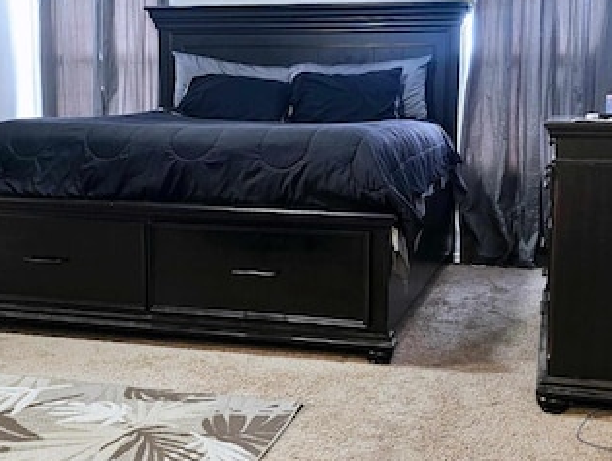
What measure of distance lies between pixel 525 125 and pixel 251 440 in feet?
9.69

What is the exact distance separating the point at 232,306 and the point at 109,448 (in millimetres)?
980

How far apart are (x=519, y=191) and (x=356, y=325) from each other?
6.69 ft

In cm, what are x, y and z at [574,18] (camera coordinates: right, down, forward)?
(149, -118, 443)

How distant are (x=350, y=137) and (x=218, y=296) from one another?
790mm

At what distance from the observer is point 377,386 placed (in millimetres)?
2708

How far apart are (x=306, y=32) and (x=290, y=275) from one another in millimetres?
2241

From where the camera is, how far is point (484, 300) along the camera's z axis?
389 cm

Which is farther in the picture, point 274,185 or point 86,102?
point 86,102

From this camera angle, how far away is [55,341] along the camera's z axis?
128 inches

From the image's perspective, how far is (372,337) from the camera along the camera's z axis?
9.67 feet

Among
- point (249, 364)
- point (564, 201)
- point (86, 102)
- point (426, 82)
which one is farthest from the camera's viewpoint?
point (86, 102)

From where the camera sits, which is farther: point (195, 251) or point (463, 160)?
point (463, 160)

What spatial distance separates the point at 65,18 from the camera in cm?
537

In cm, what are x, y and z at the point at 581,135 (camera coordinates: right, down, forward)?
(80, -28, 232)

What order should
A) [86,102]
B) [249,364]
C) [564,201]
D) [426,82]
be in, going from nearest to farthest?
1. [564,201]
2. [249,364]
3. [426,82]
4. [86,102]

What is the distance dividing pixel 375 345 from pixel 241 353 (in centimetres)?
52

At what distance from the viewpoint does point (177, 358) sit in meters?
3.01

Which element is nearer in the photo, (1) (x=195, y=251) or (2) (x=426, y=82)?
(1) (x=195, y=251)

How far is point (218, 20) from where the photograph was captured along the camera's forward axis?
16.4 feet

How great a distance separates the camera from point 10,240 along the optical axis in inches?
133

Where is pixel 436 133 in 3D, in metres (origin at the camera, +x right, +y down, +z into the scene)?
(0.67, -0.50, 4.13)

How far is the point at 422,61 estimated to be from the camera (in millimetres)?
4565
